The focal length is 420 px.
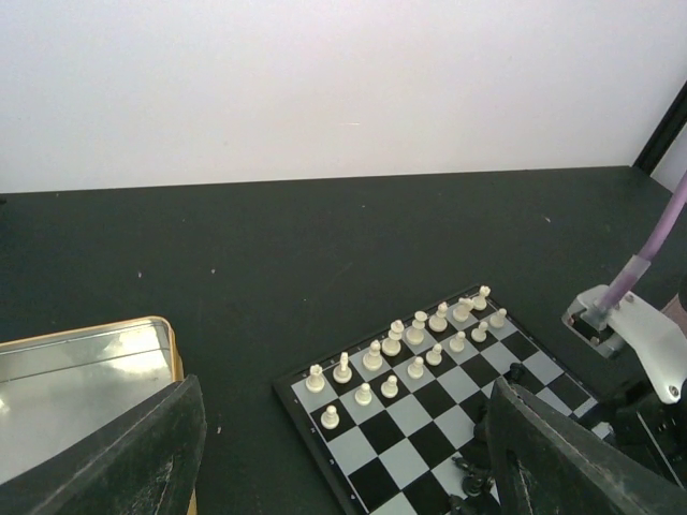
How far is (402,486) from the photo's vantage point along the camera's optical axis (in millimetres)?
340

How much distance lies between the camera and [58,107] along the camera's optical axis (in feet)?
1.827

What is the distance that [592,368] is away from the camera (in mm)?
463

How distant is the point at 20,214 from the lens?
1.853 feet

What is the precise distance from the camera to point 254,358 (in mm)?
432

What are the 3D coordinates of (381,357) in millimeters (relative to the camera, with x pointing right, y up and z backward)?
(37, -99, -427)

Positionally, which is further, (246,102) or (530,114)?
(530,114)

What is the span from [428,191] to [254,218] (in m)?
0.287

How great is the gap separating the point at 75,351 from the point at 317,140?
450 mm

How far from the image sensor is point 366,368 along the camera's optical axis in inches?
16.36

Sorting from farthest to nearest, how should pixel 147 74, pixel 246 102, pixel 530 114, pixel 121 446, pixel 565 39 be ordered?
1. pixel 530 114
2. pixel 565 39
3. pixel 246 102
4. pixel 147 74
5. pixel 121 446

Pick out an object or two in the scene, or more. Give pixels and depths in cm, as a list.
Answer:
- white rows [413,338]: 44.1 cm

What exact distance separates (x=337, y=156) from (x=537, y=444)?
66.6cm

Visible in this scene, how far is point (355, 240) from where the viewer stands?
0.584m

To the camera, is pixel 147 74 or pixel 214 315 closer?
pixel 214 315

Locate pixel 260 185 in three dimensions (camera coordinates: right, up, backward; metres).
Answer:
(-0.134, 0.119, -0.664)

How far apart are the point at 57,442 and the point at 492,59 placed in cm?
73.0

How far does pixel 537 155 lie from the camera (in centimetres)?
80.2
